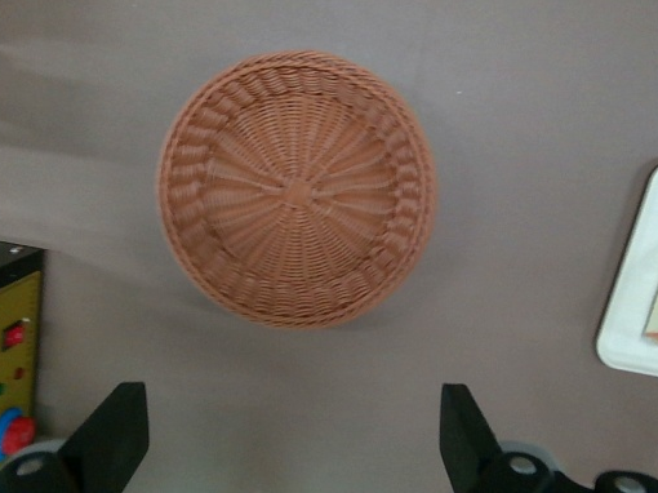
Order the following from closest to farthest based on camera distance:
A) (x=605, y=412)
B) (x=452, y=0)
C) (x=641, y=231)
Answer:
(x=452, y=0) < (x=641, y=231) < (x=605, y=412)

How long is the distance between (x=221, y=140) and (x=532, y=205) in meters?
0.365

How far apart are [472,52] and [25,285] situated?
1.843 feet

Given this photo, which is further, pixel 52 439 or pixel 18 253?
pixel 52 439

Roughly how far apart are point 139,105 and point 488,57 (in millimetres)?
391

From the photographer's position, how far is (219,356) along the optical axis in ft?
2.050

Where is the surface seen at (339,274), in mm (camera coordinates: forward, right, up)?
(580, 13, -32)

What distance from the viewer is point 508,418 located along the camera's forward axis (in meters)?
0.644

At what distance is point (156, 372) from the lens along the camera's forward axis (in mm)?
630

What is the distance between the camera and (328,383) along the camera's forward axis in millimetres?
633

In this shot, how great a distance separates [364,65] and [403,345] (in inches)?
13.18

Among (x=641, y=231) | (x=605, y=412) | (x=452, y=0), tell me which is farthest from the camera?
(x=605, y=412)

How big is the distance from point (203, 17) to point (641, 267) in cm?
58.5

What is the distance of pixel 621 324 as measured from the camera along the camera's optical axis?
61.1 cm

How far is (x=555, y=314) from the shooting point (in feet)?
2.007

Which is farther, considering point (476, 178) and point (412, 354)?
point (412, 354)

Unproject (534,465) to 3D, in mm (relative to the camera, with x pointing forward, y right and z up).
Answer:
(104, 43, -45)

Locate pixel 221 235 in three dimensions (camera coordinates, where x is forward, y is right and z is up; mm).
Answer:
(577, -124, 13)

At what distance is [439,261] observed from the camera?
0.597 meters

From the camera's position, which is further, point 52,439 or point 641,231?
point 52,439

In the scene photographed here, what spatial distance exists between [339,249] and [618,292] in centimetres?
34.4

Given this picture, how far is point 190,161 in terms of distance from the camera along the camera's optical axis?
539 mm

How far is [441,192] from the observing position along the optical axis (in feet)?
1.895
